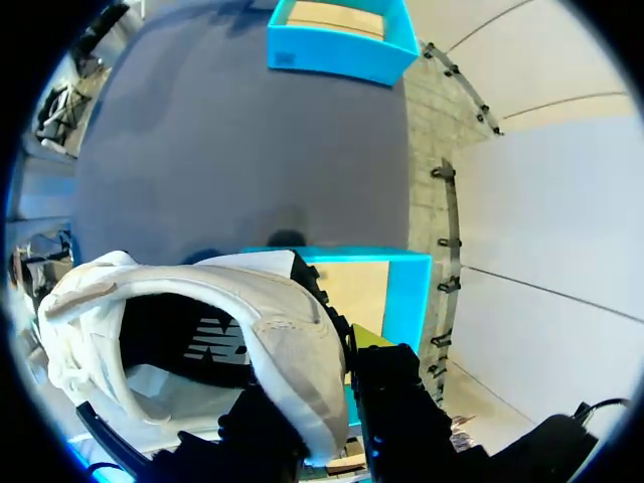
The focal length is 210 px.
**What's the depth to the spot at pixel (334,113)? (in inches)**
15.3 in from the camera.

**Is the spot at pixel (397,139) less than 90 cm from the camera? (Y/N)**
Y

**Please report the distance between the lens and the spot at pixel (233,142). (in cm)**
34.8 cm or so.

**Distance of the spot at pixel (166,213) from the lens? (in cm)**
About 33.0 cm from the camera.

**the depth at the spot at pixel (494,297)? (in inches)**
40.6 in, roughly.

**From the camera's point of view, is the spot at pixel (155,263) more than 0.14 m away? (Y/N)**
Y

